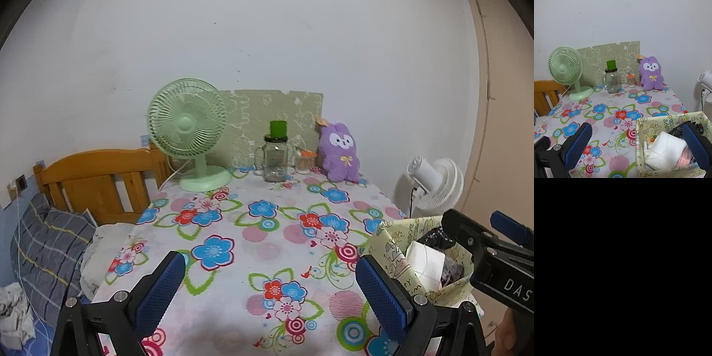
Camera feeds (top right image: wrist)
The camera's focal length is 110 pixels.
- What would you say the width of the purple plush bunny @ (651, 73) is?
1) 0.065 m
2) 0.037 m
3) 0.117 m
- 3) 0.117 m
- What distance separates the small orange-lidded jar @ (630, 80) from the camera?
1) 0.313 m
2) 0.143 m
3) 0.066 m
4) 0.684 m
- 4) 0.684 m
